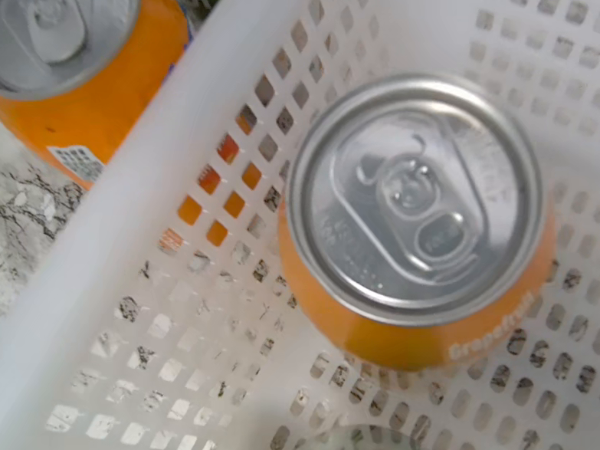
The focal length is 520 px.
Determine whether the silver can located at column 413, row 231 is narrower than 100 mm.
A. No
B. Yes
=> B. Yes
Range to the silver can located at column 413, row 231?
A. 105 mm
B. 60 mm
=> A. 105 mm
